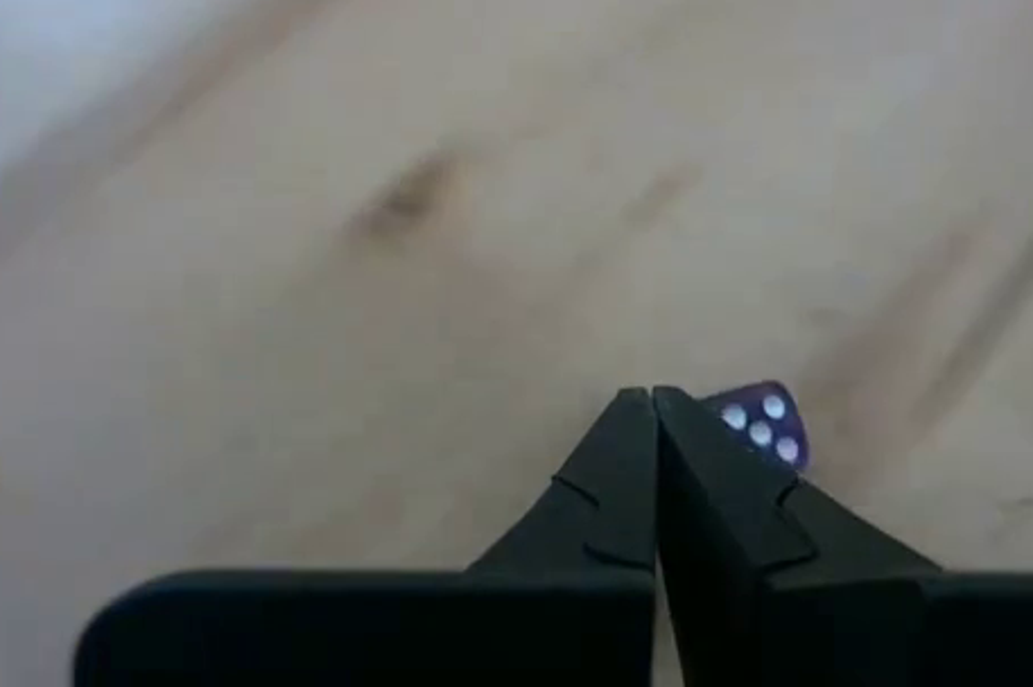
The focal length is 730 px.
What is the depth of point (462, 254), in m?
0.113
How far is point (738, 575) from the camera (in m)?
0.065
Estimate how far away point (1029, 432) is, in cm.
11.5
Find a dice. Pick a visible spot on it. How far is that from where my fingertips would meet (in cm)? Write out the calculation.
Where the fingertips would meet: at (655, 415), depth ≈ 11.0 cm
Dice: at (758, 414), depth ≈ 10.8 cm
Ahead = object depth − fingertip depth = 10.8 − 11.0 = -0.2 cm
Right of the fingertips ≈ 1.5 cm
Down from the fingertips ≈ 0.0 cm
Distance = √(ahead² + right² + down²) = √((-0.2)² + 1.5² + 0.0²) = 1.5 cm
